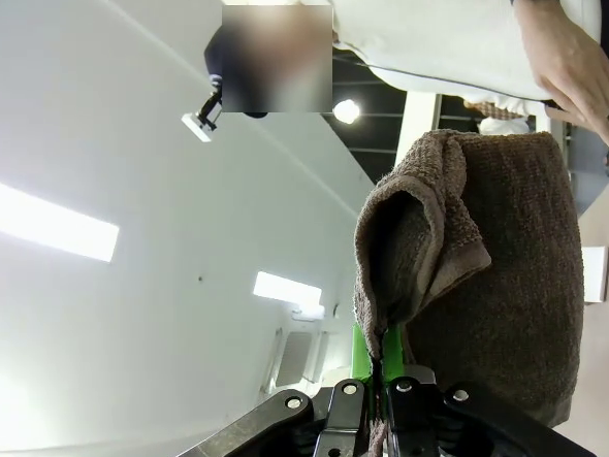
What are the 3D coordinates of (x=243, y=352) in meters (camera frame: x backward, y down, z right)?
(-2.533, 0.872, -0.433)

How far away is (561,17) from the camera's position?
0.877 ft

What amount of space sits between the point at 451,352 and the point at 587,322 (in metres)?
0.705

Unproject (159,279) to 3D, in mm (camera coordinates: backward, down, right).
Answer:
(-1867, 264, -762)

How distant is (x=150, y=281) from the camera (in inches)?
71.37

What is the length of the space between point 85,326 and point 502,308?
177.1cm

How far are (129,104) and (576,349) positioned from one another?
185.9 centimetres

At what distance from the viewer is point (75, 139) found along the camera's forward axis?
1.378 metres

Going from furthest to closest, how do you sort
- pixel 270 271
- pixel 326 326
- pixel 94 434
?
1. pixel 326 326
2. pixel 270 271
3. pixel 94 434

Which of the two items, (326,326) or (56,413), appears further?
(326,326)

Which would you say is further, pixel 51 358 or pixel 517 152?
pixel 51 358

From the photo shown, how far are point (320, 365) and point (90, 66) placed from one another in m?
3.269

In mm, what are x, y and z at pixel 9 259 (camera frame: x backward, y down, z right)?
(-1154, 117, -1156)

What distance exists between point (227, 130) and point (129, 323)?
124.8 cm

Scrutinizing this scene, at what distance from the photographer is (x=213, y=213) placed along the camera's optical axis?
2177 millimetres

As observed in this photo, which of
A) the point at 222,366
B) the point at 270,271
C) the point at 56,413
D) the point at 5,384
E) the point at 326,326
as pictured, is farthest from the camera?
the point at 326,326

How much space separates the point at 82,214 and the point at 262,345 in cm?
172.7

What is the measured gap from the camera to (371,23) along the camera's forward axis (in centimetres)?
55.4

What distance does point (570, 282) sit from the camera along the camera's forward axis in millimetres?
131

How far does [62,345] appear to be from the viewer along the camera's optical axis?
1369mm

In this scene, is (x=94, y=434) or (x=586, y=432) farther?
(x=94, y=434)

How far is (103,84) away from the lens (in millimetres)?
1455

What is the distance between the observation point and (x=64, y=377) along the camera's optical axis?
1369mm
